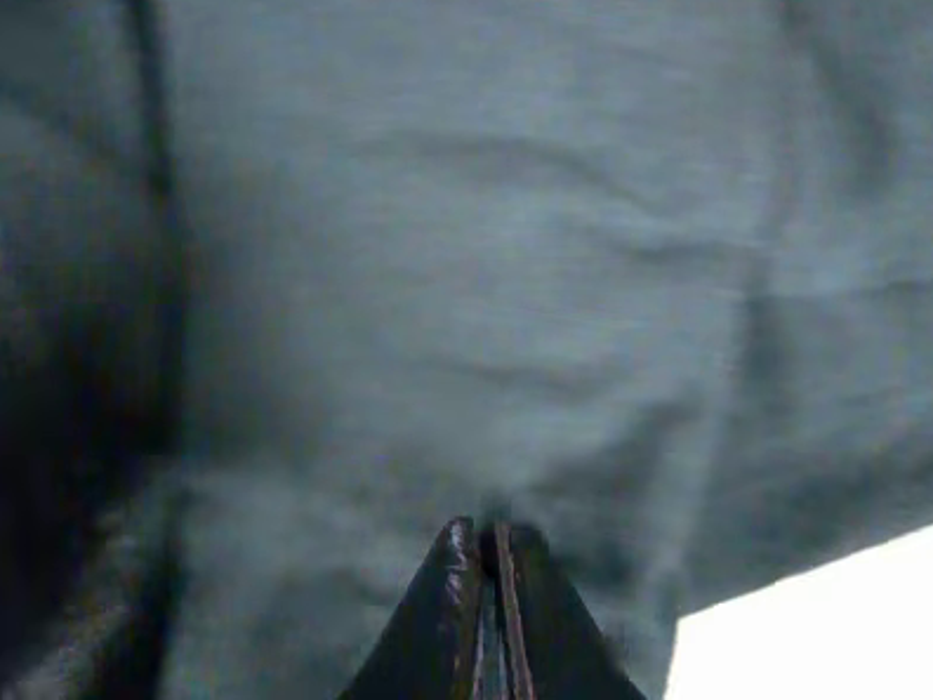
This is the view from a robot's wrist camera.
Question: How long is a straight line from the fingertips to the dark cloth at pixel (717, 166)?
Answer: Approximately 2.6in

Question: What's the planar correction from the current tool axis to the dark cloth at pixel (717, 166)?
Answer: 1.3in to the right and 1.4in up

